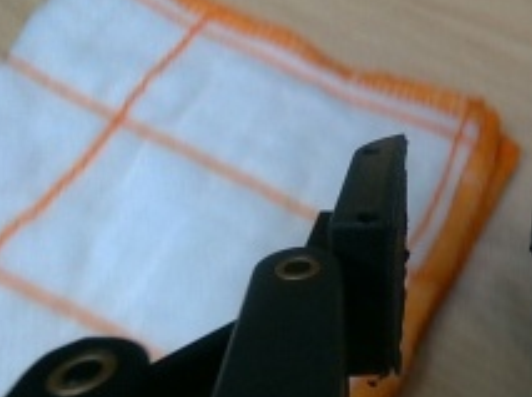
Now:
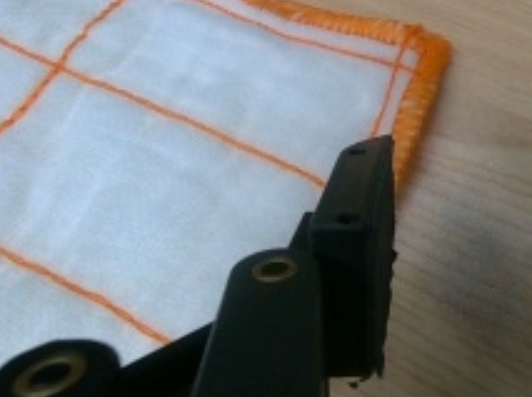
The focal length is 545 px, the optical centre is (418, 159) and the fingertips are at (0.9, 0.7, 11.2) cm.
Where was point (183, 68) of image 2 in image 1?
[246, 126]
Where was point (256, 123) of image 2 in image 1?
[319, 191]
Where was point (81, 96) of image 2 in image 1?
[143, 150]
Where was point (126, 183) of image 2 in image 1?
[191, 245]
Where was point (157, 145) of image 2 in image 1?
[222, 207]
